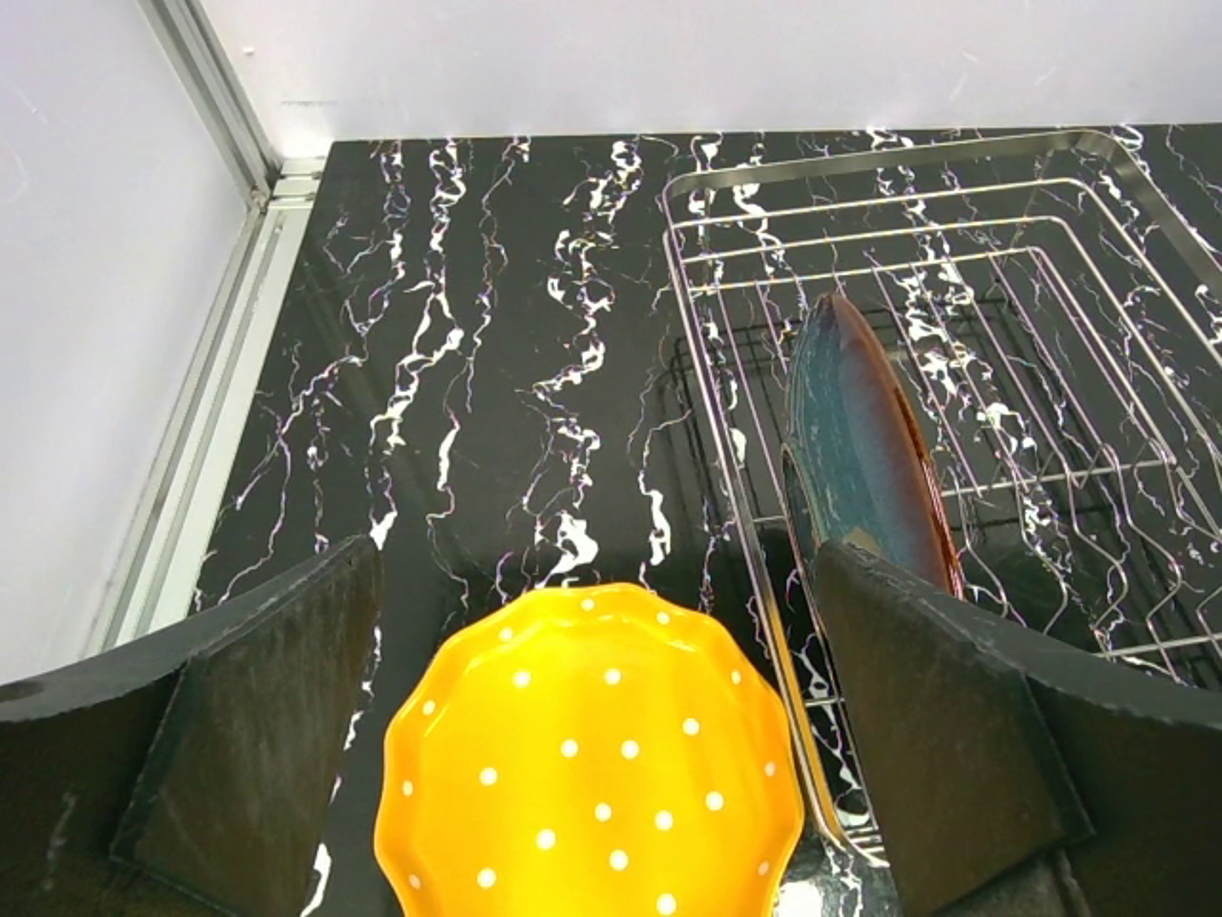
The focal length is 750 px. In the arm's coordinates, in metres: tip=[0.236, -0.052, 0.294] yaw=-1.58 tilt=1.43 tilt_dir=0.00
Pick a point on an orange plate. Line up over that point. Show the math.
Orange plate: pixel (590, 763)
Where the gripper would land: (621, 777)
Error right in the image ~ -0.015 m
Error up in the image ~ 0.007 m
Image right, in the arm's axes = (cos(yaw), sin(yaw)) = (cos(-1.58), sin(-1.58)) = (-0.009, -1.000)
Image up, in the arm's axes = (-sin(yaw), cos(yaw)) = (1.000, -0.009)
Move = error right * image right + error up * image up = -0.015 * (-0.009, -1.000) + 0.007 * (1.000, -0.009) = (0.007, 0.015) m
New position = tip + move = (0.236, -0.052) + (0.007, 0.015) = (0.243, -0.037) m
Length of the move = sqrt(0.007**2 + 0.015**2) = 0.017 m
Lined up before the move (within 0.02 m)? 0.017 < 0.02, so yes
